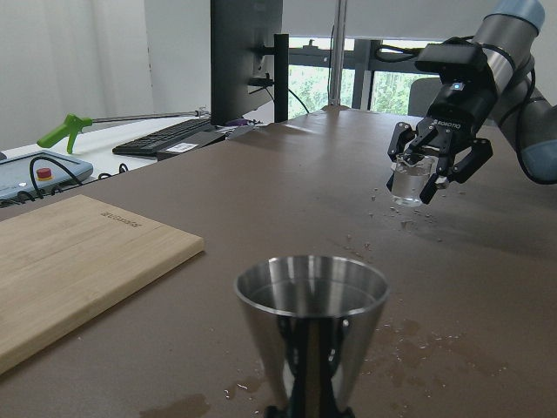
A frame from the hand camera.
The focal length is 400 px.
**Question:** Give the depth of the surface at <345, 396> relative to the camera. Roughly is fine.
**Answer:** Approx. 124 millimeters.

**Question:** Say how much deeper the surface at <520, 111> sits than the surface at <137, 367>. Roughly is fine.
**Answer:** Approx. 258 millimeters.

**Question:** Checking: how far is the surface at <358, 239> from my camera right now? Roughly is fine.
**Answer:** Approx. 525 millimeters.

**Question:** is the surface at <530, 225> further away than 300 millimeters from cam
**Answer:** Yes.

